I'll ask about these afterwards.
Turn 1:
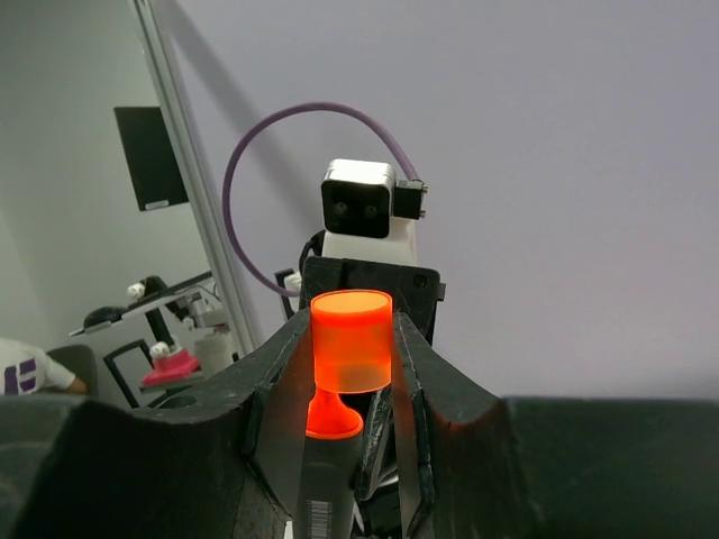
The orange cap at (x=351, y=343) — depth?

13.0 cm

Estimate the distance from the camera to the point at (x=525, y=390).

80.0 cm

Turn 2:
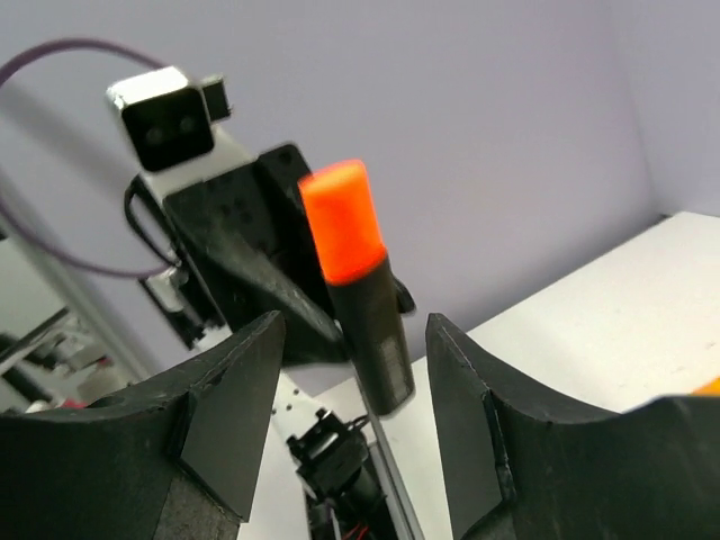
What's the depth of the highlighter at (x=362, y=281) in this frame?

15.2 cm

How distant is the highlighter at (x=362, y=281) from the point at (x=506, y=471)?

9.6 cm

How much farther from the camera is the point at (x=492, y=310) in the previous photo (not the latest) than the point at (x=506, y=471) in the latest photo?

71.6 cm

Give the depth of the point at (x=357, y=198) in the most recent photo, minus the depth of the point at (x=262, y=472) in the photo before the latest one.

6.7 cm

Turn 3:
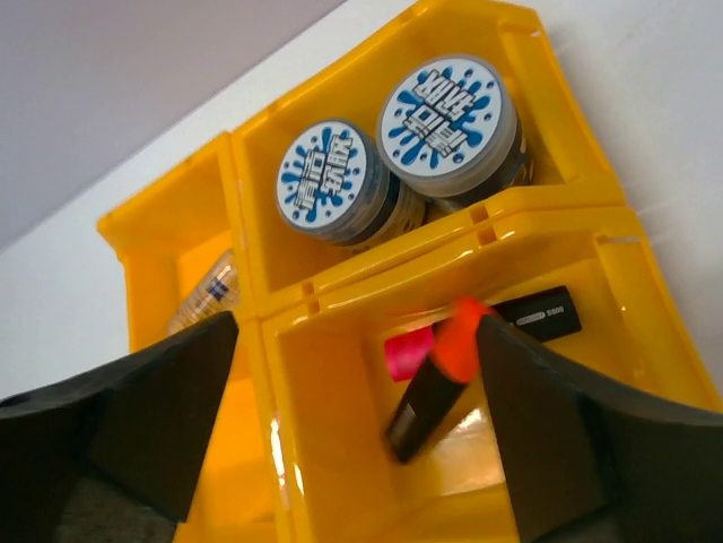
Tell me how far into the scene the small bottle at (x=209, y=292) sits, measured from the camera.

31.8 cm

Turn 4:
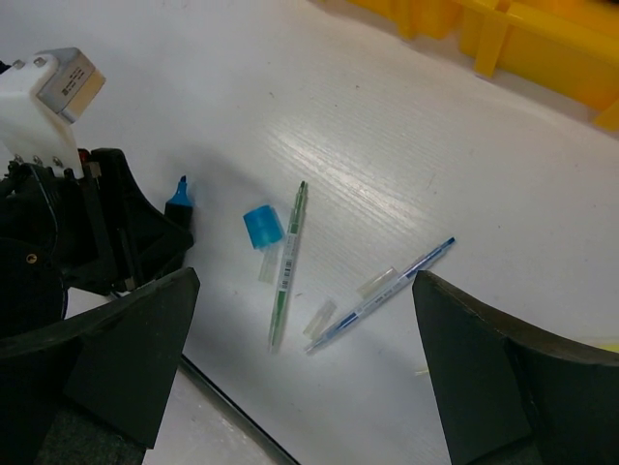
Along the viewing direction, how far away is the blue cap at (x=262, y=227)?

31.8 cm

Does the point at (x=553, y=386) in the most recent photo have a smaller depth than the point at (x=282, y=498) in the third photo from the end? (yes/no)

yes

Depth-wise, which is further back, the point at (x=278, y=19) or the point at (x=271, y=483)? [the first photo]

the point at (x=278, y=19)

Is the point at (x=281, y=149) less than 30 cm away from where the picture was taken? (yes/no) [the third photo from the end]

yes

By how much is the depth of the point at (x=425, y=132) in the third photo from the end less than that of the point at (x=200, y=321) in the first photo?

25.6 cm

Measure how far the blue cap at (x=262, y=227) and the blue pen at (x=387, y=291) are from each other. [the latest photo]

11.4 cm

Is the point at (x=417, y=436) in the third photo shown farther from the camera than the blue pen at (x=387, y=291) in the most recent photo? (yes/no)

no

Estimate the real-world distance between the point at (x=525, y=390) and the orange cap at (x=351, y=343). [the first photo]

75.7 cm

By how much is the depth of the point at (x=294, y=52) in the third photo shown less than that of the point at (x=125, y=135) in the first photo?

59.7 cm

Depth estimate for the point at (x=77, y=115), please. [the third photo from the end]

63.5 cm

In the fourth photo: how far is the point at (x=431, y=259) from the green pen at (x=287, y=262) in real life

11.4 cm

